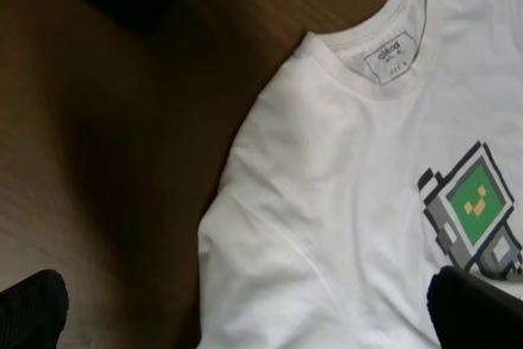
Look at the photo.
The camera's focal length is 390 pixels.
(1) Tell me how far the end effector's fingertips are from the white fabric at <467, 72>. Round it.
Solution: 37 centimeters from the fingertips.
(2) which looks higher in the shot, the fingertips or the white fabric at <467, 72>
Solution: In the shot, the white fabric at <467, 72> appears higher than the fingertips.
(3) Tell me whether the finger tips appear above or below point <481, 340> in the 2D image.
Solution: In the 2D image, the finger tips are above point <481, 340>.
